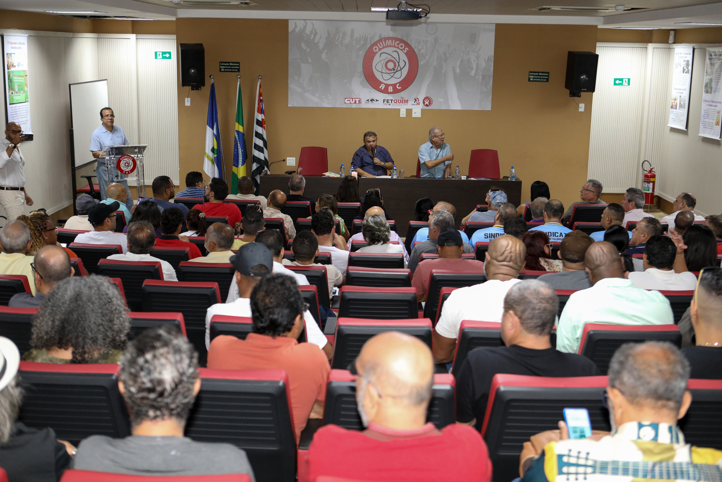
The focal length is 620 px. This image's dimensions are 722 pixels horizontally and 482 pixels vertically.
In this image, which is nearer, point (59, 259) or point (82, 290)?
point (82, 290)

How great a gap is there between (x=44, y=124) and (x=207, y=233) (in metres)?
6.37

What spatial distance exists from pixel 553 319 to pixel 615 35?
420 inches

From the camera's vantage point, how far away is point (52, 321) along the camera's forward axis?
7.45 ft

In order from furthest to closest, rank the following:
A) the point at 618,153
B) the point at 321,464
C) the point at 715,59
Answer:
the point at 618,153 → the point at 715,59 → the point at 321,464

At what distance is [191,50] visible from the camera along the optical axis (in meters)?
9.61

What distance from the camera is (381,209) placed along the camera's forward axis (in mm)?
5609

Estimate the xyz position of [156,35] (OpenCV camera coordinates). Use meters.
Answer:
(-3.75, -3.75, 11.44)

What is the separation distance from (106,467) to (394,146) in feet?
29.9

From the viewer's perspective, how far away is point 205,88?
10195mm

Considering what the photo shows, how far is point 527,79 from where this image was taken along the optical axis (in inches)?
400

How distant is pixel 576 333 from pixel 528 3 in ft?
20.1

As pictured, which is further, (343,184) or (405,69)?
(405,69)

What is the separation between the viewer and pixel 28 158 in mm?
8719

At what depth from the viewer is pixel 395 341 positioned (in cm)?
160

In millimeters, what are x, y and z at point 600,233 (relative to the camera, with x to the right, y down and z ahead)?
(2118, -68, 5508)

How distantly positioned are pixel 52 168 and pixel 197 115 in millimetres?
2370

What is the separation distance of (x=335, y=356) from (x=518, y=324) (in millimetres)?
850

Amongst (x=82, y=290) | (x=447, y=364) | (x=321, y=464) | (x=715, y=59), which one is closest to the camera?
(x=321, y=464)

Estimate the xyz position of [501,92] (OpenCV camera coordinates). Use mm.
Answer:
(2294, -2419, 10203)

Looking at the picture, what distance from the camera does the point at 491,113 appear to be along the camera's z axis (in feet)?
33.7

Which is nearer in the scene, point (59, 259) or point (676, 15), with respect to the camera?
point (59, 259)

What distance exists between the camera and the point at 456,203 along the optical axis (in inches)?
352
